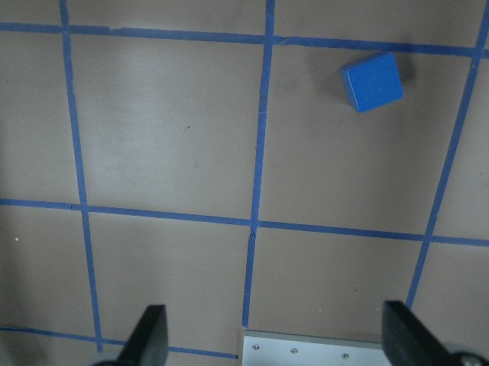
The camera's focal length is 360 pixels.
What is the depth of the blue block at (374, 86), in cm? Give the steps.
True size ≈ 5.2 cm
Opposite edges: (365, 58), (380, 105)
Size in the image = √((380 − 365)² + (105 − 58)²) = 49 px
Depth = focal length × true size ÷ size in the image = 360 × 5.2 ÷ 49 = 38.2 cm
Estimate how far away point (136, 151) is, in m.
0.48
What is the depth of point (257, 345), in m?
0.57
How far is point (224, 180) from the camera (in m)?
0.48
